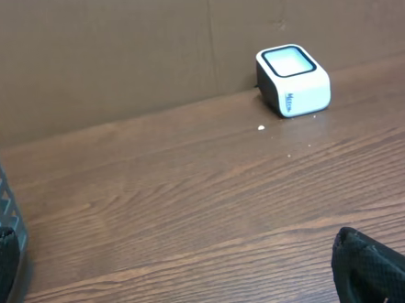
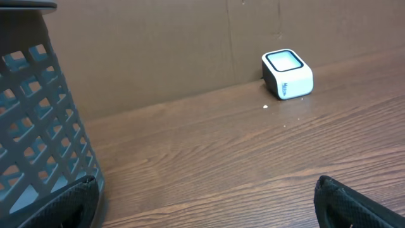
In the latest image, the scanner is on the right.
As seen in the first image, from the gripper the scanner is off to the right.
